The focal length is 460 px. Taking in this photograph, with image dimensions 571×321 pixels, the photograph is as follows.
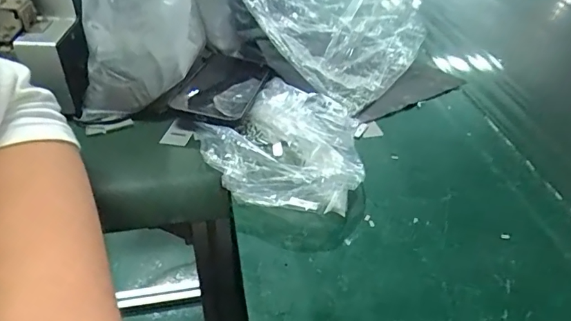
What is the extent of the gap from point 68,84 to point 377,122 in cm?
30.9

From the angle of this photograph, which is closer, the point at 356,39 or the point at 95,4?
the point at 95,4

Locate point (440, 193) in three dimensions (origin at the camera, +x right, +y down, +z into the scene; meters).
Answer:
(0.135, 0.028, 0.398)

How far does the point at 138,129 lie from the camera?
44.7 centimetres

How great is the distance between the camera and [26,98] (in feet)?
1.022

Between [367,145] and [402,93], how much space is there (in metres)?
0.099

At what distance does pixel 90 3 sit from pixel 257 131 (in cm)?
19.6

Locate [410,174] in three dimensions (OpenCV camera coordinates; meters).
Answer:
(0.115, 0.013, 0.424)

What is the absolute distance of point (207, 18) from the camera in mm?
564

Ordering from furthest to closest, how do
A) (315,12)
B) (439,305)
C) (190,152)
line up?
(315,12) > (190,152) > (439,305)

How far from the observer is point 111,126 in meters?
0.445

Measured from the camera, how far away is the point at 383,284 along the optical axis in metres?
0.328

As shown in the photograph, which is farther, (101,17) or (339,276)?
(101,17)

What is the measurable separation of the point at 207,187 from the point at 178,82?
132 millimetres

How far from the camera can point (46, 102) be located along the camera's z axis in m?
0.326

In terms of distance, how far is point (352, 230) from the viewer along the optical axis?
364mm

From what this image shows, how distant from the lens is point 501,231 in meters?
0.368

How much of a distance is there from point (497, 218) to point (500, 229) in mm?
12

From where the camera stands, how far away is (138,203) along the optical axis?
1.305ft

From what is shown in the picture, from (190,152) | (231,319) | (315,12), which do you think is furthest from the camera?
(315,12)

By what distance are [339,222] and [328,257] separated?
0.117 feet

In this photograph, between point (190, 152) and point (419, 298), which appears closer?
point (419, 298)

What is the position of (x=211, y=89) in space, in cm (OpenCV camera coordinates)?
(-9.9, -9.4, 61.2)
